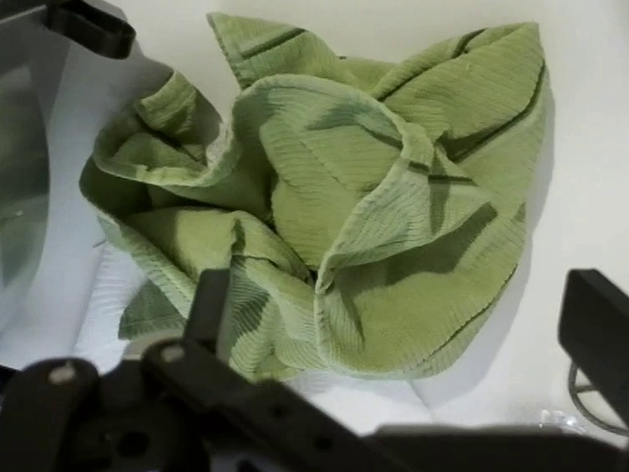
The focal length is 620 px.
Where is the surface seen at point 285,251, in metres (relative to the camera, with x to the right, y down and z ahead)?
(-0.018, 0.009, 0.373)

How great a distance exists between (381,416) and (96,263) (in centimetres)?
25.9

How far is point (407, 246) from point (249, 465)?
0.846 feet

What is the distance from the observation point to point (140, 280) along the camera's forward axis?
0.458 meters

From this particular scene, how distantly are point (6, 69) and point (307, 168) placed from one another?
6.75 inches

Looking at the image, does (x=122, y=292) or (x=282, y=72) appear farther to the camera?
(x=122, y=292)

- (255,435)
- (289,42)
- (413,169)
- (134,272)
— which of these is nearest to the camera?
(255,435)

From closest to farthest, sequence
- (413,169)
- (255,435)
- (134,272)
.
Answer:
(255,435) < (413,169) < (134,272)

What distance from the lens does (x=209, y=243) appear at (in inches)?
14.06

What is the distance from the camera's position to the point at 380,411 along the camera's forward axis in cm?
50.8

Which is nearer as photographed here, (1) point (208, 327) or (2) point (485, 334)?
(1) point (208, 327)

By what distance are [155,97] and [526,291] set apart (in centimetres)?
28.0

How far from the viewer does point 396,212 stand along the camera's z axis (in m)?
0.311

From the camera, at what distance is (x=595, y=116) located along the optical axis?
36.8cm

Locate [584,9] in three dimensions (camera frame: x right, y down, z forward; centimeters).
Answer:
(14.6, -12.3, 33.9)

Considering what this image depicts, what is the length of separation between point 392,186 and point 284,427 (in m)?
0.215

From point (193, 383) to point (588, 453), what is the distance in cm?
6.2

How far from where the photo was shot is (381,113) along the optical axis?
300mm

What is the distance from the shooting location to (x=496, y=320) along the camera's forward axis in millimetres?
452

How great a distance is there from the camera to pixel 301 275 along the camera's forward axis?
0.383 m

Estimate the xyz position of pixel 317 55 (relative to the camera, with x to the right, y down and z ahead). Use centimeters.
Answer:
(0.2, -10.0, 33.8)

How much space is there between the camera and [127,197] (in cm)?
40.4

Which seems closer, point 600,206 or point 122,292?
point 600,206
